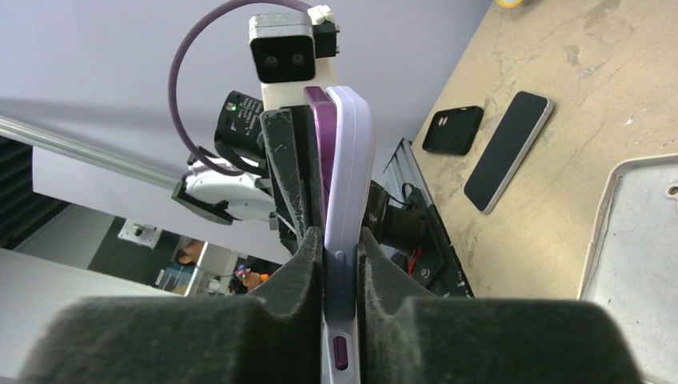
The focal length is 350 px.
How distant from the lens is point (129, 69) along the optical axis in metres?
0.681

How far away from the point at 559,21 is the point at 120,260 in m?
1.343

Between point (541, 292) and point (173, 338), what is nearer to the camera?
point (173, 338)

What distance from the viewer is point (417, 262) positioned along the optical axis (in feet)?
1.710

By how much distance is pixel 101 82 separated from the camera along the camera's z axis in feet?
2.289

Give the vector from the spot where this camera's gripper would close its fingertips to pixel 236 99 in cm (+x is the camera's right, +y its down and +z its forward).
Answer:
(-9.8, -10.5, 16.7)

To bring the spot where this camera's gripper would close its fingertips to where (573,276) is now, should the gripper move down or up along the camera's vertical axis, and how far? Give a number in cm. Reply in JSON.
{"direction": "down", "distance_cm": 5.0}

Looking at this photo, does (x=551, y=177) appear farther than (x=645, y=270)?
Yes

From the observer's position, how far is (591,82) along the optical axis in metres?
0.333

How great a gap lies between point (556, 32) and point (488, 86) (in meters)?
0.116

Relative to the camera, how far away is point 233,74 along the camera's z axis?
68.4 cm

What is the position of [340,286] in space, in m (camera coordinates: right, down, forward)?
(-0.002, 0.028, 0.112)

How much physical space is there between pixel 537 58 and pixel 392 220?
0.923ft

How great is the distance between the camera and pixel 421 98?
2.351 ft

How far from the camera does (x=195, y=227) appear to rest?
1084 mm

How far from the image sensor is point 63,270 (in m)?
2.903

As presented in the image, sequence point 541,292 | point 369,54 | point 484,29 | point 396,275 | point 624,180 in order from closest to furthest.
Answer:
1. point 396,275
2. point 624,180
3. point 541,292
4. point 484,29
5. point 369,54

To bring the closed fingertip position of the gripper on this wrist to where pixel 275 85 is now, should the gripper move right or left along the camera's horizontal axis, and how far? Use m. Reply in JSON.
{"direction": "left", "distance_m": 0.050}

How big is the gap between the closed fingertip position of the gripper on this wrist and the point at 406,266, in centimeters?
41.8

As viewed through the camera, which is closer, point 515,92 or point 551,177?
point 551,177

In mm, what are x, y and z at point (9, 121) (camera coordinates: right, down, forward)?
(-724, -165, 740)

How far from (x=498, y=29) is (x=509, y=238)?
0.358 meters

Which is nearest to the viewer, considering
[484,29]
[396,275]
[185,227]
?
[396,275]

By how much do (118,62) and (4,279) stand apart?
320.0 cm

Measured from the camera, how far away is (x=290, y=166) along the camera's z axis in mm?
229

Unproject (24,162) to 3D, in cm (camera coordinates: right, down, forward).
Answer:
(-257.2, -28.1, 274.7)

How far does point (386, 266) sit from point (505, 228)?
12.94 inches
